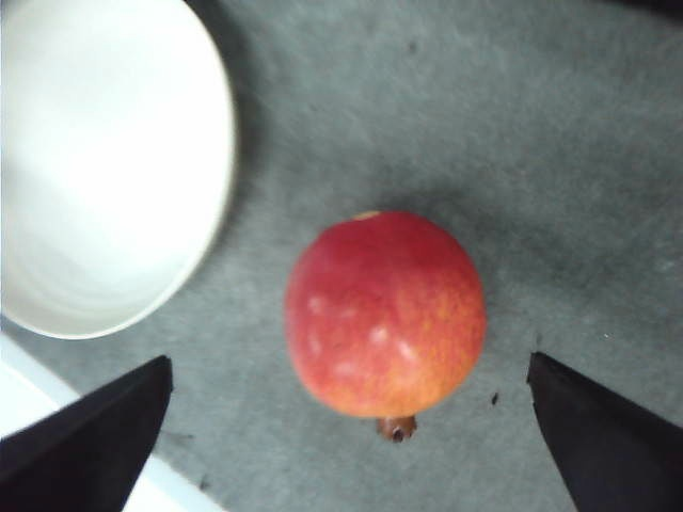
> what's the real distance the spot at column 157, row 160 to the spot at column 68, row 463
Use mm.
Best guess: 217 millimetres.
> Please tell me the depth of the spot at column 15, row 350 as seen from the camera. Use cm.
It's about 30.9 centimetres away.
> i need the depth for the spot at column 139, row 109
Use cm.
27.4 centimetres, roughly.
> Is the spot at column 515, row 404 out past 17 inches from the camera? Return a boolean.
false
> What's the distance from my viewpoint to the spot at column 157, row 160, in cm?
Maybe 26.9 centimetres.
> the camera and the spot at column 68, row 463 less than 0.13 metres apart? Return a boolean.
true
